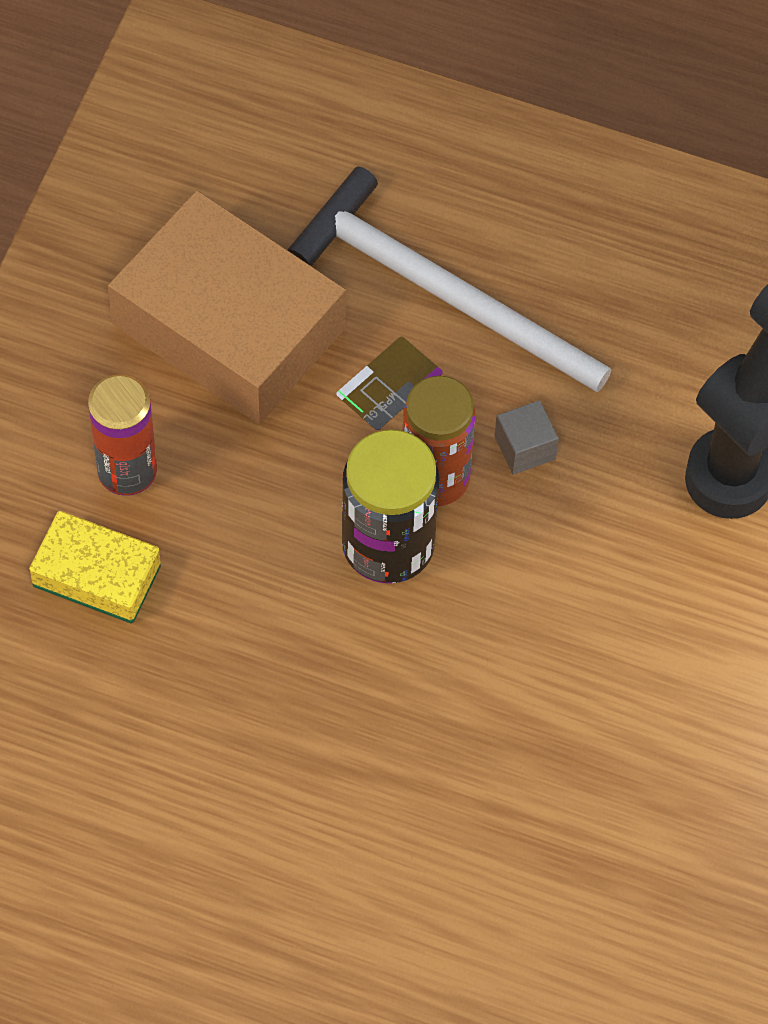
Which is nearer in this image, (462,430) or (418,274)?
(462,430)

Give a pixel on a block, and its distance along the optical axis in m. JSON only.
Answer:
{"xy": [526, 437], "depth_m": 2.858}

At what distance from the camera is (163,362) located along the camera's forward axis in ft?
9.62

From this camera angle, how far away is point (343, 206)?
2982 millimetres

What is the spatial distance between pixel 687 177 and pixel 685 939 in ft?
2.46

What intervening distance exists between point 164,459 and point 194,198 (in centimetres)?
24.2

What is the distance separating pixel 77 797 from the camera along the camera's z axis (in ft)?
9.00

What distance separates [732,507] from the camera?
2848 millimetres

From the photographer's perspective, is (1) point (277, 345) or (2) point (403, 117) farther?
(2) point (403, 117)

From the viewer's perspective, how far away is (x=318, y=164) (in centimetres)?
303.2

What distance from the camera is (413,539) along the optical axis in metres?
2.77

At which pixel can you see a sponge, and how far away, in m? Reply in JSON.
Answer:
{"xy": [95, 567], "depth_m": 2.800}

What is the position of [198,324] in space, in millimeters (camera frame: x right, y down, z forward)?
(-165, -166, 2872)

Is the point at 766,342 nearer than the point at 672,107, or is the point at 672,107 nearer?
the point at 766,342

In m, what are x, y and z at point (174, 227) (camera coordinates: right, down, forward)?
(-0.189, -0.256, 2.917)

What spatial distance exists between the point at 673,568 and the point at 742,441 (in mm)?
161

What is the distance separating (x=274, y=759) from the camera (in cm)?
276.1

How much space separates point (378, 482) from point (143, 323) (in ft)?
1.03

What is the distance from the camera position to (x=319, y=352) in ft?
9.61
